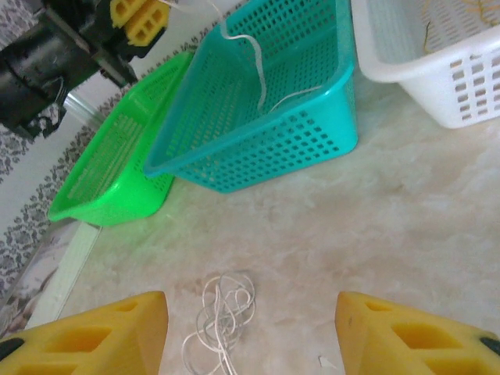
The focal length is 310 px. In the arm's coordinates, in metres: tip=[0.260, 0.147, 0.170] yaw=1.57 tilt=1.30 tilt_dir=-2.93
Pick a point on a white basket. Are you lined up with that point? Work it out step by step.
White basket: pixel (454, 80)
Going straight down, the gripper lands: below the image
Offset right in the image ≈ 0.106 m
Offset up in the image ≈ 0.150 m
Image right, in the arm's axes = (cos(yaw), sin(yaw)) = (cos(1.57), sin(1.57)) = (0.001, 1.000)
Image up, in the arm's axes = (-sin(yaw), cos(yaw)) = (-1.000, 0.001)
Move = offset right × image right + offset up × image up = 0.106 × (0.001, 1.000) + 0.150 × (-1.000, 0.001) = (-0.150, 0.106) m
Goal = tip + move = (0.260, 0.147) + (-0.150, 0.106) = (0.110, 0.253) m
Length of the move = √((-0.150)² + 0.106²) = 0.184 m
Lined up (within 0.02 m)? 0.184 ≥ 0.02, so no
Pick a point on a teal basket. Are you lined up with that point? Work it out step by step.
Teal basket: pixel (216, 142)
Going straight down, the gripper lands: below the image
Offset right in the image ≈ -0.077 m
Offset up in the image ≈ 0.197 m
Image right, in the arm's axes = (cos(yaw), sin(yaw)) = (cos(1.57), sin(1.57)) = (0.001, 1.000)
Image up, in the arm's axes = (-sin(yaw), cos(yaw)) = (-1.000, 0.001)
Move = offset right × image right + offset up × image up = -0.077 × (0.001, 1.000) + 0.197 × (-1.000, 0.001) = (-0.197, -0.077) m
Goal = tip + move = (0.260, 0.147) + (-0.197, -0.077) = (0.063, 0.070) m
Length of the move = √((-0.197)² + (-0.077)²) = 0.212 m
Lined up (within 0.02 m)? 0.212 ≥ 0.02, so no
